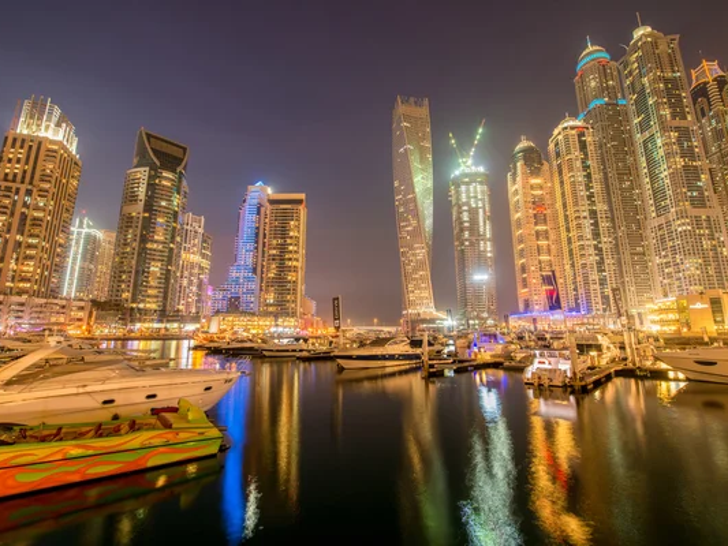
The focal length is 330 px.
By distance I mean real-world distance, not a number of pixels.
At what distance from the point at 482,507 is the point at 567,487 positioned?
3245 millimetres

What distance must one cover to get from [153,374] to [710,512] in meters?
20.7

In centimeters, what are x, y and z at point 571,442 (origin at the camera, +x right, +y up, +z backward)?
(931, -770, -1477)

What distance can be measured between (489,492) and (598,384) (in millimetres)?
27213

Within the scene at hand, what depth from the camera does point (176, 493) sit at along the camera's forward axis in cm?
986

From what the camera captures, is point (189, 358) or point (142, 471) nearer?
point (142, 471)

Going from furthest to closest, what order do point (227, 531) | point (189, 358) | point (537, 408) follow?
point (189, 358), point (537, 408), point (227, 531)

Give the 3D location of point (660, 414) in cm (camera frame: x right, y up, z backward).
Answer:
(1771, -854, -1964)

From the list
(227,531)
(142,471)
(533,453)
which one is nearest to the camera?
(227,531)

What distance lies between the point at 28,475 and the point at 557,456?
17.5 metres

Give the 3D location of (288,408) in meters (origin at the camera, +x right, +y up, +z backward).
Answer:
(-4.99, -9.14, -22.09)

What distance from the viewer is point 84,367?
1755cm

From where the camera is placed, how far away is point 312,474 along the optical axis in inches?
460

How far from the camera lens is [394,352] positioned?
4818 cm

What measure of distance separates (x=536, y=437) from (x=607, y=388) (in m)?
18.6

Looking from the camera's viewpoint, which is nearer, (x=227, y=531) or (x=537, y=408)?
(x=227, y=531)

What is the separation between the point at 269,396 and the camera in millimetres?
26171

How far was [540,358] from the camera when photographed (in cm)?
3137

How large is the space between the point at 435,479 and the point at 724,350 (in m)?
31.2

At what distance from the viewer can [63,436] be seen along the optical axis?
10.5 meters

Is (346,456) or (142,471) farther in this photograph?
(346,456)

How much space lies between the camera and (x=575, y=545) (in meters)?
7.38

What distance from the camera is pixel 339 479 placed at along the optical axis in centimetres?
1124
